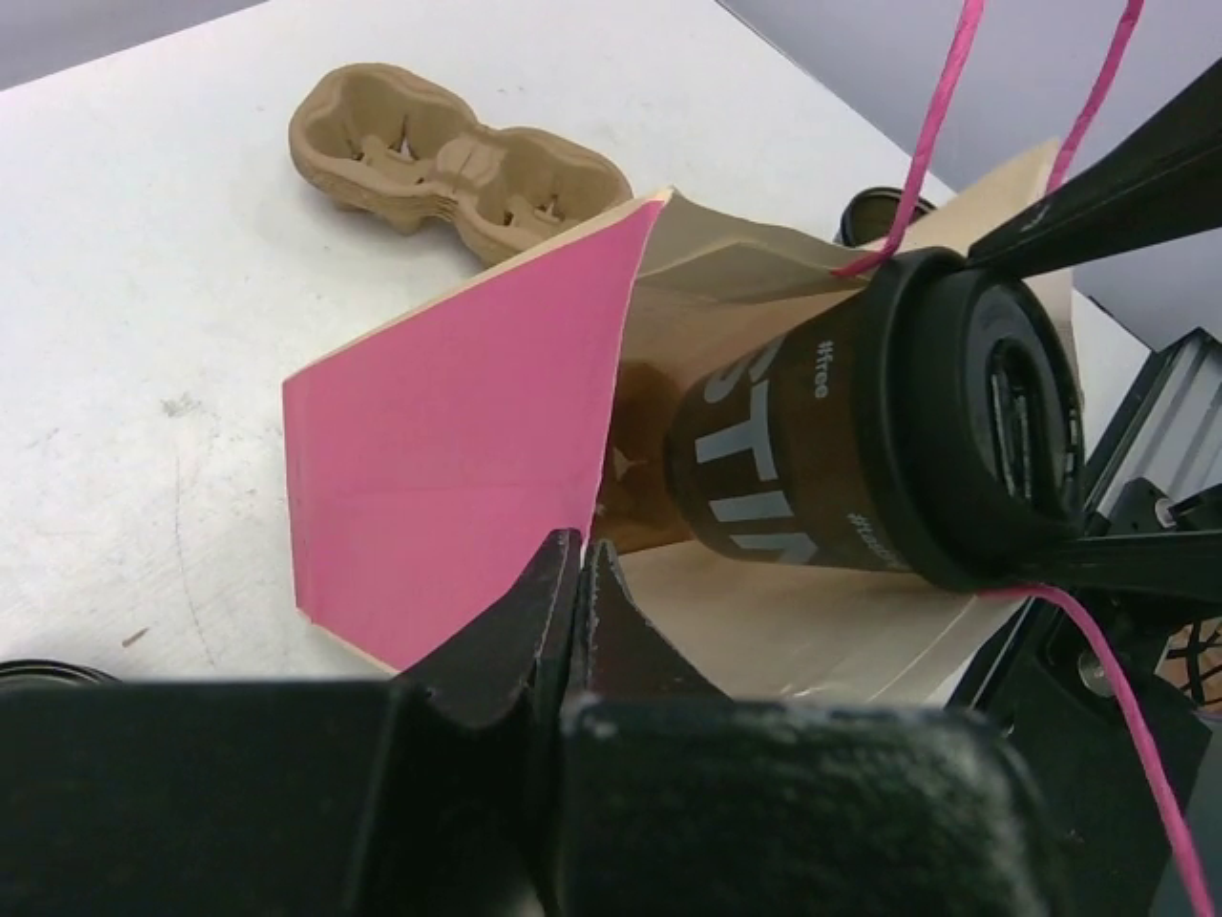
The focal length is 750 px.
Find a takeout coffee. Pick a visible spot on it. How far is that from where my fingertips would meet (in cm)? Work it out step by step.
Where the fingertips would meet: pixel (581, 553), depth ≈ 14.9 cm
Takeout coffee: pixel (902, 434), depth ≈ 16.4 cm
Forward = object depth − fingertip depth = 16.4 − 14.9 = 1.5 cm
Right of the fingertips ≈ 7.0 cm
Down from the fingertips ≈ -2.4 cm
Straight-line distance = √(forward² + right² + down²) = √(1.5² + 7.0² + (-2.4)²) = 7.6 cm
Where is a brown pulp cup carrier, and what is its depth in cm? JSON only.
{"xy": [384, 142], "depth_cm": 50.9}
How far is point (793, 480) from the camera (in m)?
0.19
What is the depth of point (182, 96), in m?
0.51
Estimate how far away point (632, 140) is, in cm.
60.4
